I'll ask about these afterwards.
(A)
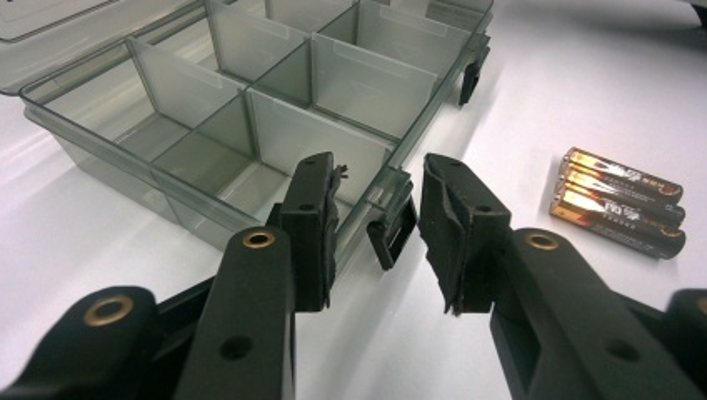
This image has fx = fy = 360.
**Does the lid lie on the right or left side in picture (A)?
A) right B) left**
B

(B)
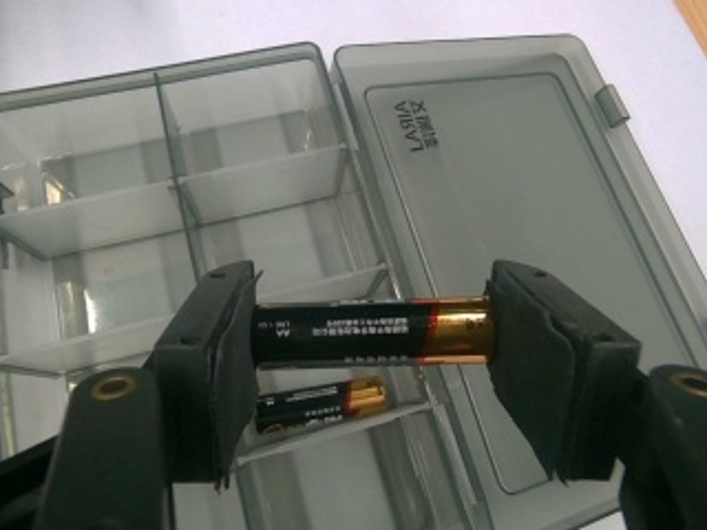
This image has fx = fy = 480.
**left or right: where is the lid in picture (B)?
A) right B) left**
A

